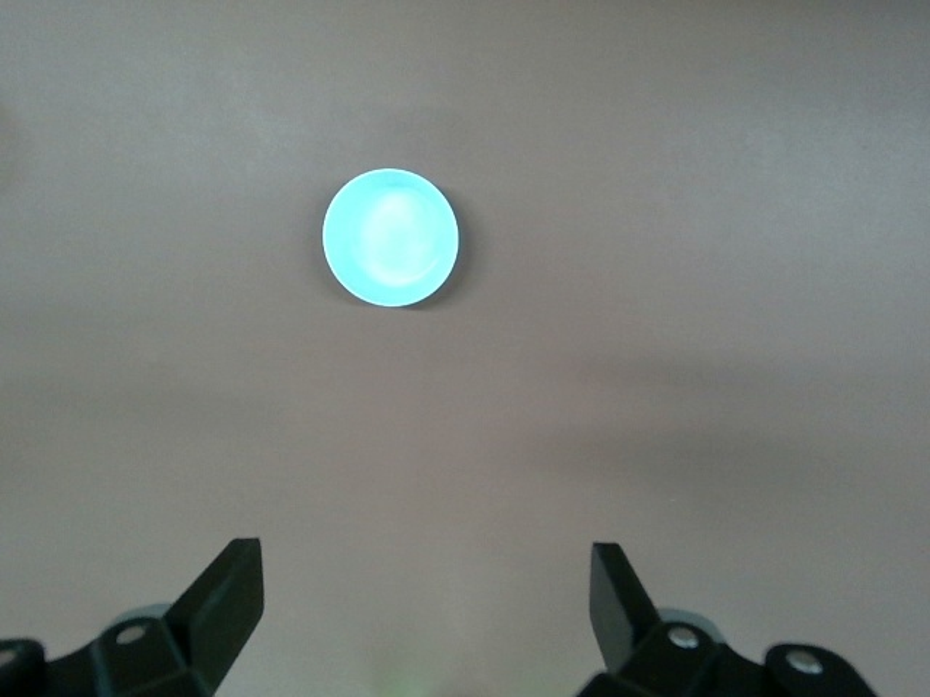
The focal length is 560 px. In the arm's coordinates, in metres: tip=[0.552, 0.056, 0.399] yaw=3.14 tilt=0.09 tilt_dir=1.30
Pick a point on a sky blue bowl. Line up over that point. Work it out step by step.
Sky blue bowl: at (390, 240)
Where the gripper would land: (463, 330)
Error right in the image ≈ -0.068 m
Error up in the image ≈ 0.089 m
Image right, in the arm's axes = (cos(yaw), sin(yaw)) = (cos(3.14), sin(3.14)) = (-1.000, 0.002)
Image up, in the arm's axes = (-sin(yaw), cos(yaw)) = (-0.002, -1.000)
Move = error right × image right + error up × image up = -0.068 × (-1.000, 0.002) + 0.089 × (-0.002, -1.000) = (0.068, -0.089) m
Target = tip + move = (0.552, 0.056) + (0.068, -0.089) = (0.620, -0.033) m
Length of the move = √(0.068² + (-0.089)²) = 0.112 m
Lined up to begin with (within 0.02 m)? 0.112 ≥ 0.02, so no
